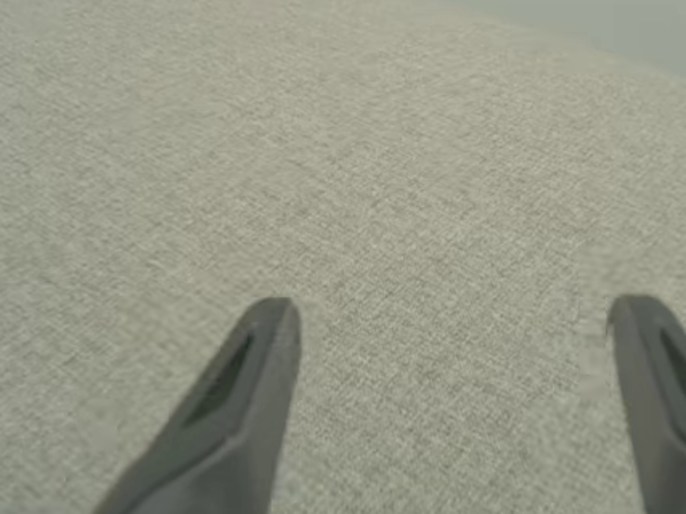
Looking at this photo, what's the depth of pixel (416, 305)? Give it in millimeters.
191 mm
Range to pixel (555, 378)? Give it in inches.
6.8 in
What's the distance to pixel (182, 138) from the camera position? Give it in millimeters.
249 mm
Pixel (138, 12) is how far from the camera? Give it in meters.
0.331 m
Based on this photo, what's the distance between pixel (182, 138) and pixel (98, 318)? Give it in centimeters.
7.8 cm
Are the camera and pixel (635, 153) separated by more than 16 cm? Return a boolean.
True
